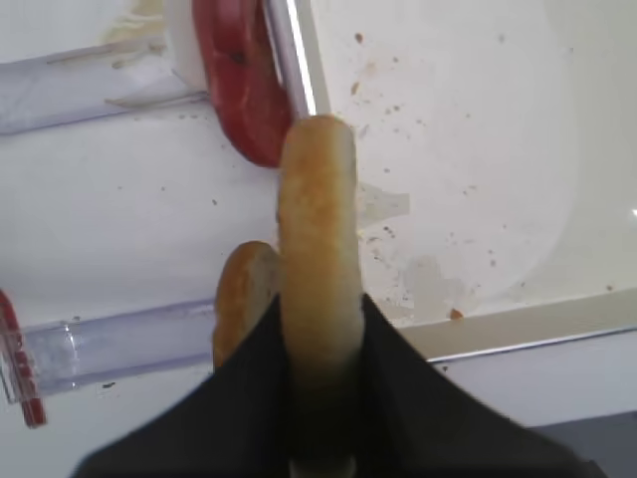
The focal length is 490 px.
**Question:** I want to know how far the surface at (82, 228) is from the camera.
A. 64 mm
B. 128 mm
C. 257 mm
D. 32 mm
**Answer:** C. 257 mm

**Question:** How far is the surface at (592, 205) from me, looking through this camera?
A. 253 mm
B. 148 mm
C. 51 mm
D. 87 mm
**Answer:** A. 253 mm

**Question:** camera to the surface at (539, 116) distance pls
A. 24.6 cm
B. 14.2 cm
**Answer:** A. 24.6 cm

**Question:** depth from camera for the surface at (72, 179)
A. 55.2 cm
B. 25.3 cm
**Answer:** B. 25.3 cm

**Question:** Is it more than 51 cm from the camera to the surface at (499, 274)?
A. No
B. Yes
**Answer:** A. No

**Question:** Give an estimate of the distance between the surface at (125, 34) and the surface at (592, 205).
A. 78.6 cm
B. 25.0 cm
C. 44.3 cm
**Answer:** B. 25.0 cm

